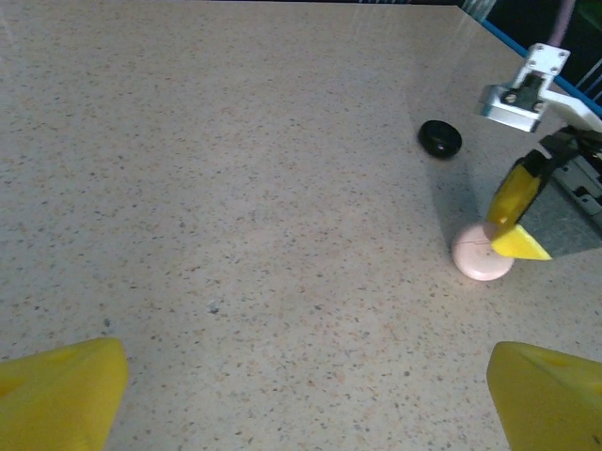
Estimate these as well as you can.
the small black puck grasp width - 4.8 centimetres
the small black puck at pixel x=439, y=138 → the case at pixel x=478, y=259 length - 15.0 centimetres
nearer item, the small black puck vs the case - the case
